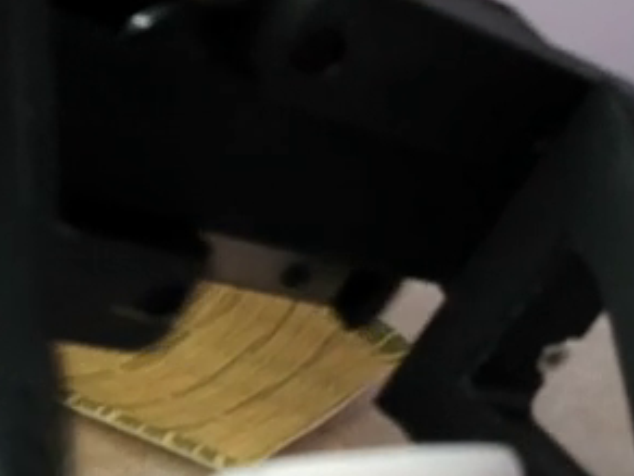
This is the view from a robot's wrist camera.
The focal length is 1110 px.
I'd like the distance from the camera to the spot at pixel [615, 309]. Maybe 152 mm.
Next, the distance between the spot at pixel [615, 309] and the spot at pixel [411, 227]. Estimated: 42 mm.
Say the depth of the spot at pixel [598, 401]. I'd say 563 mm.
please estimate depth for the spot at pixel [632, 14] I'd say 886 mm.
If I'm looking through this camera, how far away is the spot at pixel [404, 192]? It's 176 mm away.
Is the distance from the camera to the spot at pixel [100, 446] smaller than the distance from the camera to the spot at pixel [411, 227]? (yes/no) no
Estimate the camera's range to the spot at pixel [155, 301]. I'd say 160 mm.
